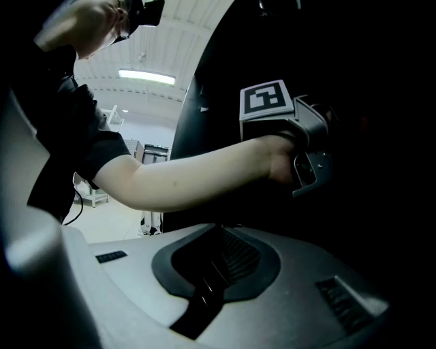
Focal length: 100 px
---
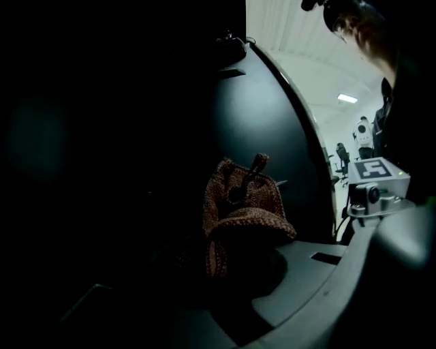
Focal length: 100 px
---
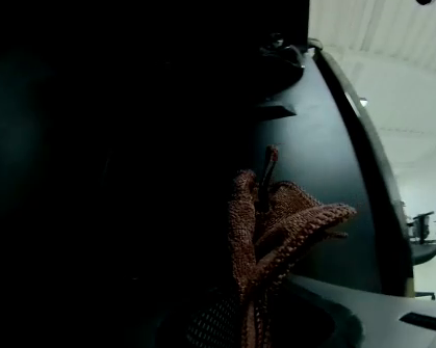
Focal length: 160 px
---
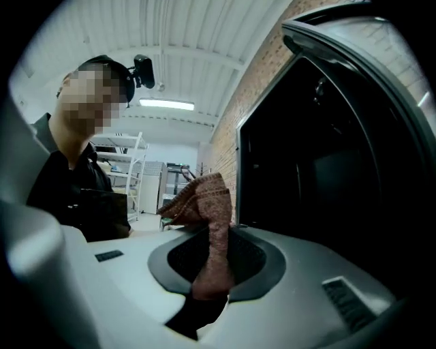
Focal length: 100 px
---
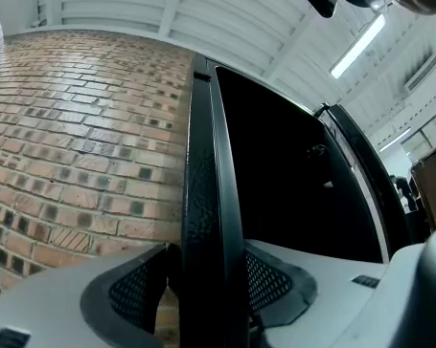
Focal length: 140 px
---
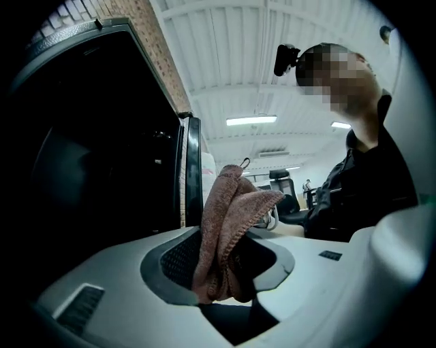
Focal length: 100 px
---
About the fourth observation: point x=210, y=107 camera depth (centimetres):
224.9
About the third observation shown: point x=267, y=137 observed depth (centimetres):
15.3
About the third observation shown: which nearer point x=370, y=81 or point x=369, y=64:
point x=369, y=64
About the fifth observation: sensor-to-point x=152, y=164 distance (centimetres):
45.0
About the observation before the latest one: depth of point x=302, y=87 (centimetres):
194.3
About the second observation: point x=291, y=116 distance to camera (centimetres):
13.7
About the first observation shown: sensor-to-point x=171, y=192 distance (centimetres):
12.3
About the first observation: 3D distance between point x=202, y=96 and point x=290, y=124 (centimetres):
27.4
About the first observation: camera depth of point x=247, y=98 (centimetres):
13.0
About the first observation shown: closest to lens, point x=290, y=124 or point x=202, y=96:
point x=290, y=124
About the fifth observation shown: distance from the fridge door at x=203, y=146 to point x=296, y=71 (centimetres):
247.2
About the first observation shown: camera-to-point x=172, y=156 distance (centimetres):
22.9
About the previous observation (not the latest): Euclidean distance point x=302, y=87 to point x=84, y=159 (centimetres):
274.0
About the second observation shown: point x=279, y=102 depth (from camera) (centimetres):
13.9
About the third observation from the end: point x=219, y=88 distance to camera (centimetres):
175.8
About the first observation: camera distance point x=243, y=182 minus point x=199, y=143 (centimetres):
-12.7
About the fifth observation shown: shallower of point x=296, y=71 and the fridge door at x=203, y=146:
fridge door at x=203, y=146
